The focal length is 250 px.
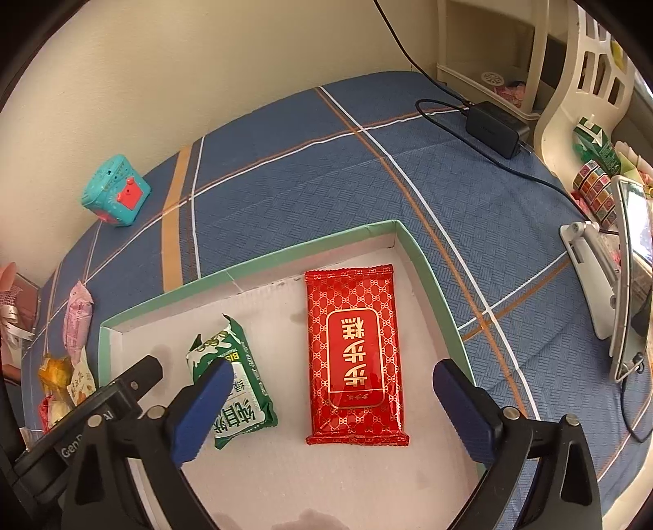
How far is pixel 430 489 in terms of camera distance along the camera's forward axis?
0.110 metres

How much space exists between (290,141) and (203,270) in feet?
0.556

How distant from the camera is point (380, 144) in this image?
22.1 cm

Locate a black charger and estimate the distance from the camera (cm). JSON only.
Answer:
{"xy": [496, 128], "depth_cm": 17.9}

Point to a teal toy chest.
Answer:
(117, 194)

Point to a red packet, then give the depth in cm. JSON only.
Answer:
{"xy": [354, 354], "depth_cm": 14.1}

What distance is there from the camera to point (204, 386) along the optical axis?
0.079 metres

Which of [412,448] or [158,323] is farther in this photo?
[158,323]

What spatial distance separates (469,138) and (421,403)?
271 millimetres

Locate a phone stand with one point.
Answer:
(591,281)

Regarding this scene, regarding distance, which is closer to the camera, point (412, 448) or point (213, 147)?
point (412, 448)

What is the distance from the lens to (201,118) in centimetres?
29.5

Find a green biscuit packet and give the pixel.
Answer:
[236,380]

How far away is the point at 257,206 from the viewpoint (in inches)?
8.33

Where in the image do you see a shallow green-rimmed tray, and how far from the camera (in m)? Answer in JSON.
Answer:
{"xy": [253, 261], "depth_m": 0.160}

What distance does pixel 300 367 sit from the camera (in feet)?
0.508

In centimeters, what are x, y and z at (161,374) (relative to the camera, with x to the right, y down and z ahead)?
(-11.7, 6.0, 13.8)

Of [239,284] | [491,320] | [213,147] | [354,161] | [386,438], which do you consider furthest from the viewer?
[213,147]

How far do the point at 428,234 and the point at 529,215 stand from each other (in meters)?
0.109

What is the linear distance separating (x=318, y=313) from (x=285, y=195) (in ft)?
0.381

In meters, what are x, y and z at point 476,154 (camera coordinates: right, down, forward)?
(0.151, -0.138, 0.202)

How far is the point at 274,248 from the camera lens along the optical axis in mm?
194

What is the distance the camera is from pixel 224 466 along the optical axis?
0.443 feet
